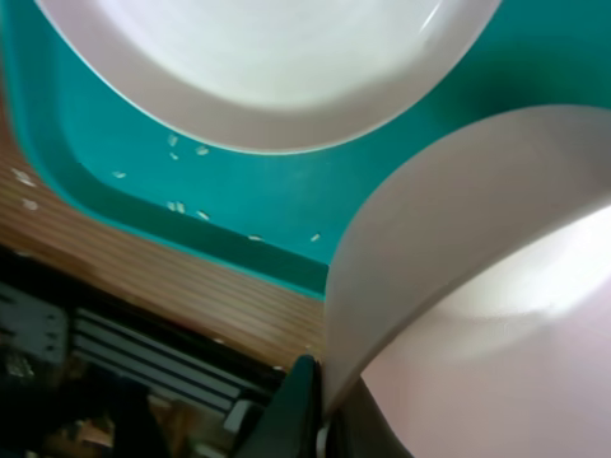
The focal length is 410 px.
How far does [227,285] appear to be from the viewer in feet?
0.879

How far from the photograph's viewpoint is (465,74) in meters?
0.168

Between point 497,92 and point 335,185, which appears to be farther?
point 335,185

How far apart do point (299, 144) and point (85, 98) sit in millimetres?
119

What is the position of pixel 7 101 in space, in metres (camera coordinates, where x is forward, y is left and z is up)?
(0.226, 0.160, 0.069)

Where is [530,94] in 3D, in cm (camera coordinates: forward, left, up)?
(16.6, -9.3, 5.6)

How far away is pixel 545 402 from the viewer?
0.439 feet

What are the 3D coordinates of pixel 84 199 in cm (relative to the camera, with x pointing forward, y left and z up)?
(23.4, 12.3, 1.7)

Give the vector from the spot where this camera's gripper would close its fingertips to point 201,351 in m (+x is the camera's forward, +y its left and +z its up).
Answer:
(0.201, 0.077, -0.053)

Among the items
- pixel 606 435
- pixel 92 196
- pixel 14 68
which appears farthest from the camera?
pixel 92 196

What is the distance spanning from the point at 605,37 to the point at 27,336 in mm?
378

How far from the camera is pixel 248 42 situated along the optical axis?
0.576 ft

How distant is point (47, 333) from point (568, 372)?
0.315 m

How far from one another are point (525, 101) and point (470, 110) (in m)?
0.022

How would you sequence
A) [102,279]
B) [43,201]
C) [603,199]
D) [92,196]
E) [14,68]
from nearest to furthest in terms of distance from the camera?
[603,199] → [14,68] → [92,196] → [43,201] → [102,279]

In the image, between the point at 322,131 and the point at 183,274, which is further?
the point at 183,274

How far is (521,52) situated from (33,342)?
352 millimetres

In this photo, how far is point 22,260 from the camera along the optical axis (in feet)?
0.974

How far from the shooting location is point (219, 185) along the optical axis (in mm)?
225

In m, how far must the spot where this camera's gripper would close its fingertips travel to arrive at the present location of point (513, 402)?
0.082

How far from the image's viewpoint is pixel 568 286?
137mm

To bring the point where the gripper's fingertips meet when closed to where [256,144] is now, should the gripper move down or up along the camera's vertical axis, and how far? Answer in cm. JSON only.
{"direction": "up", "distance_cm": 7.1}

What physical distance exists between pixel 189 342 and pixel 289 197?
14.4 centimetres

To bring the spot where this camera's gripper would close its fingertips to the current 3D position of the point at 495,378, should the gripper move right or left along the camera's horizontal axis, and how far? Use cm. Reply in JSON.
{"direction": "right", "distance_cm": 6.2}

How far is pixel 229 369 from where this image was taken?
29.7cm

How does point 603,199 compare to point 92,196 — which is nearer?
point 603,199

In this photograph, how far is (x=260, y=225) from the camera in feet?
0.768
